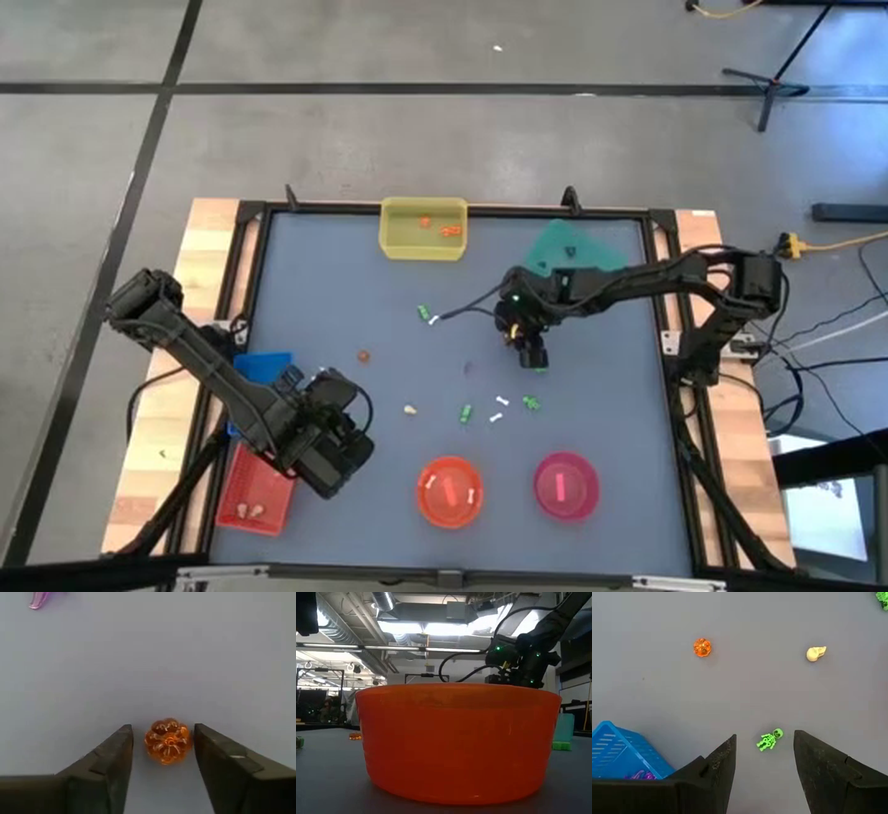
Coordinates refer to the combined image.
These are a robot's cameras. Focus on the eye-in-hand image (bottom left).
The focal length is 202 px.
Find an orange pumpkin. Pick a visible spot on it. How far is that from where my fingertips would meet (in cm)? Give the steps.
Where the fingertips would meet: pixel (161, 736), depth ≈ 10.9 cm
Orange pumpkin: pixel (168, 740), depth ≈ 10.1 cm
Forward = object depth - fingertip depth = 10.1 - 10.9 = -0.8 cm
Right of the fingertips ≈ 0.3 cm
Down from the fingertips ≈ 0.1 cm
Straight-line distance = √(forward² + right² + down²) = √((-0.8)² + 0.3² + 0.1²) = 0.9 cm
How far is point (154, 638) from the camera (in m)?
0.11
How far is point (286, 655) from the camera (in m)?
0.12
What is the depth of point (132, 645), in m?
0.11
